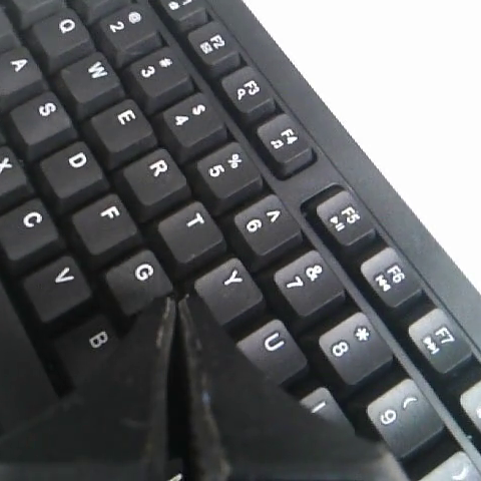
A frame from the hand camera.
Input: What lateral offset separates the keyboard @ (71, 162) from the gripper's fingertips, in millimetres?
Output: 29 millimetres to the left
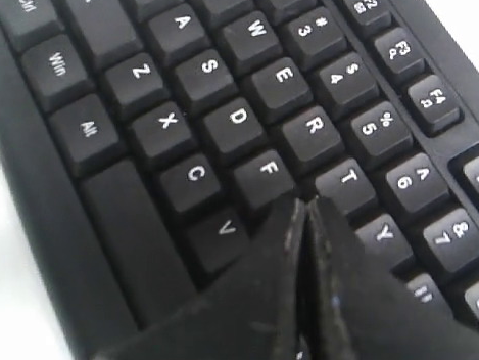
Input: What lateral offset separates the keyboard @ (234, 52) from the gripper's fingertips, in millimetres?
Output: 21 millimetres to the left
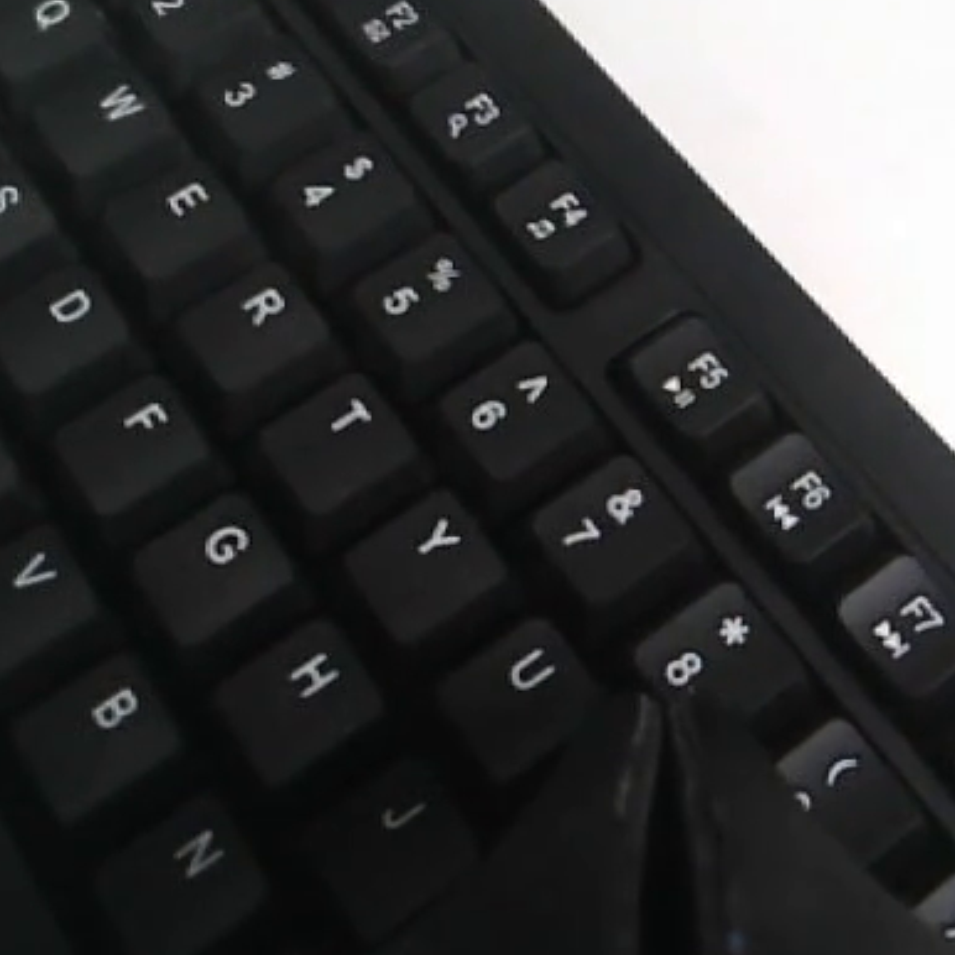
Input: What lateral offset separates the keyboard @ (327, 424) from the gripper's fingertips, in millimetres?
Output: 38 millimetres to the left
